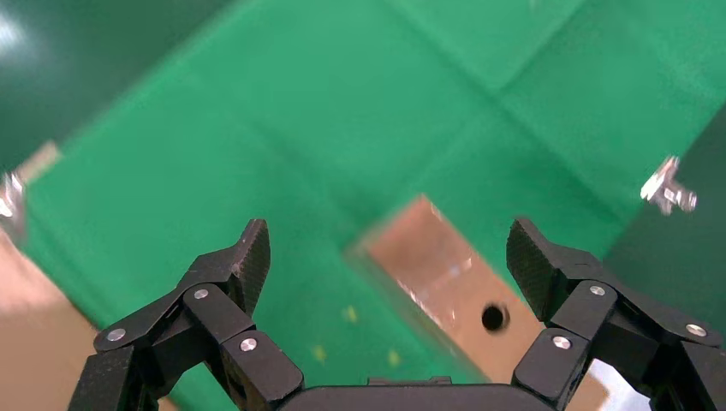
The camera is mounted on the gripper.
Compute the depth of the spot at (472,238) in camera coordinates.
Answer:
20 inches
The spot at (121,164) and the spot at (704,168): distance?
Answer:
33 inches
Which object, the spot at (121,164) or the spot at (704,168), has more distance to the camera?
Answer:
the spot at (704,168)
Camera-to-spot at (96,63) range?
Answer:
18 inches
Say the depth of the spot at (331,278).
Answer:
19 inches
Could you check if the spot at (353,165) is closer to the camera than 30 inches?
Answer:
yes
10 inches: is the spot at (145,74) farther than that from the camera?
Answer:
yes
Estimate the real-world distance between the spot at (353,165) and the spot at (145,74).
Answer:
11 inches
